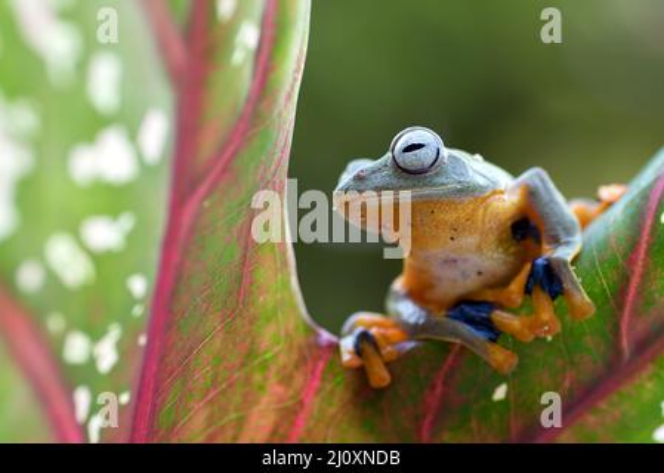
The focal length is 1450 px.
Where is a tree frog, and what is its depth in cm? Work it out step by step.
Position in the image: (468, 254)
Edge pixels: (343, 325), (624, 189)
Size in pixels = √((624 − 343)² + (325 − 189)²) = 312 px
Physical size ≈ 5.4 cm
Depth = focal length × physical size ÷ size in pixels = 1450 × 5.4 ÷ 312 = 25.1 cm
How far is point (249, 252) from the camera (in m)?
0.21
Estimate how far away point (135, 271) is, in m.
0.19
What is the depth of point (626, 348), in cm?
22.1
